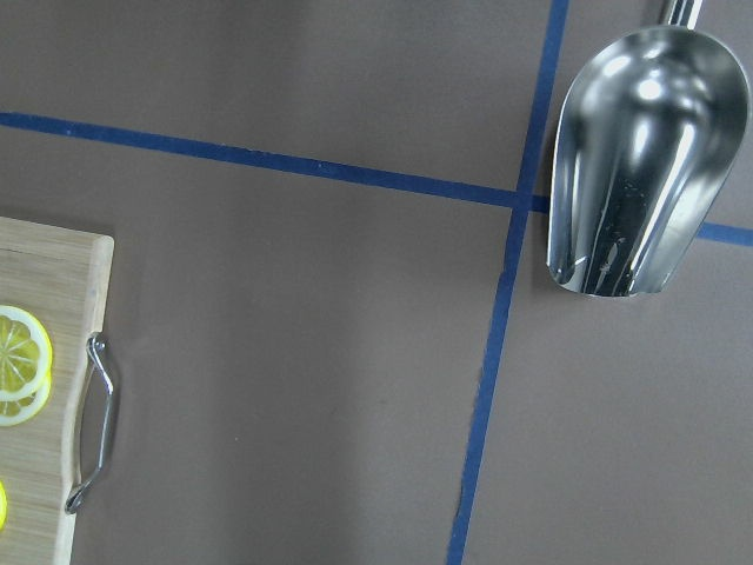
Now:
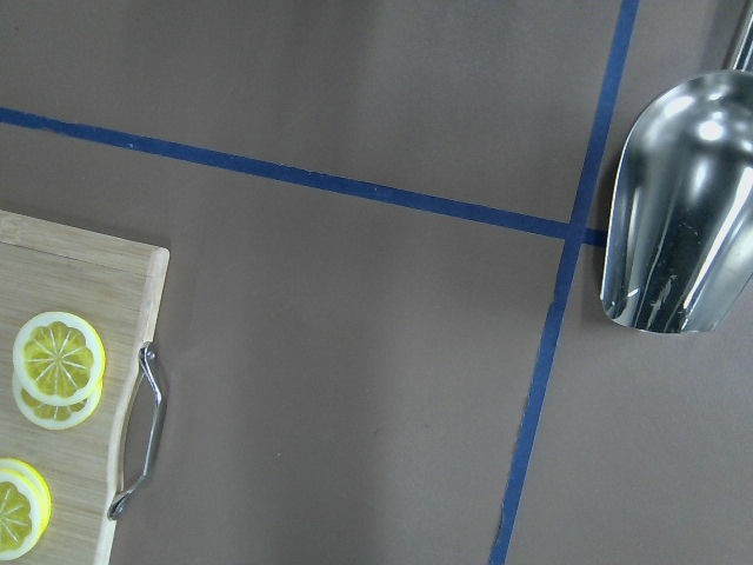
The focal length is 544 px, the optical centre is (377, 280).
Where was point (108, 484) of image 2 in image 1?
[64, 478]
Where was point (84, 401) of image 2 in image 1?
[33, 395]
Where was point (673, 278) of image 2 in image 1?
[620, 241]
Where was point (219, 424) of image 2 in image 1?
[174, 411]
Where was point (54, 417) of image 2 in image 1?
[4, 412]
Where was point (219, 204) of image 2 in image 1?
[161, 188]
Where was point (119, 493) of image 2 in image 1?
[76, 487]
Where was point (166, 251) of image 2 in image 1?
[110, 238]
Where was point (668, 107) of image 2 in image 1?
[607, 67]
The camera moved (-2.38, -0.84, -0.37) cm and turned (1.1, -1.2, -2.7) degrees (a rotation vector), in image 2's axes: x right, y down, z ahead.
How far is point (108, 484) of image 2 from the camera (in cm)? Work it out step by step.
Same point in image 1: (64, 478)
Lens distortion: small
Without the rotation = (64, 478) rotated by (-1.1, 1.2, 2.7) degrees = (68, 473)
Shift in x = 68 - 108 = -40 px
Pixels from centre = 68 - 377 = -309 px
Depth = (focal length * move right - pixels from centre * move ahead) / shift = (544 * (-2.38) - (-309) * (-0.37)) / (-40) = (-1294.72 - 114.33) / (-40) = -1409.05 / (-40) = 35.2 cm
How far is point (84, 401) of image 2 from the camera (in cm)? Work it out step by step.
Same point in image 1: (33, 395)
Lens distortion: small
Without the rotation = (33, 395) rotated by (-1.1, 1.2, 2.7) degrees = (42, 388)
Shift in x = 42 - 84 = -42 px
Pixels from centre = 42 - 377 = -335 px
Depth = (focal length * move right - pixels from centre * move ahead) / shift = (544 * (-2.38) - (-335) * (-0.37)) / (-42) = (-1294.72 - 123.95) / (-42) = -1418.67 / (-42) = 33.8 cm
